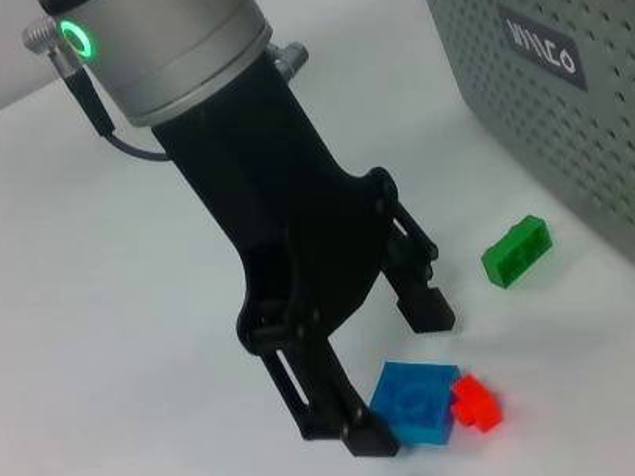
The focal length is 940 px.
Suppose the blue block located at [415, 403] gets nudged to the left in the picture; would it end up more centred?
Answer:
yes
If objects were handed over in order from the top of the image to the bottom, which of the green block located at [515, 252] or the blue block located at [415, 403] would be handed over first?
Answer:
the green block
To push the small red block located at [471, 403] off the farther of the photo's left and right edges, which side of it do I poke, right or left?
Answer:
right
If this image were rotated 180 degrees, on which side of the green block located at [515, 252] would the blue block located at [415, 403] be, right or left?
Answer:
right
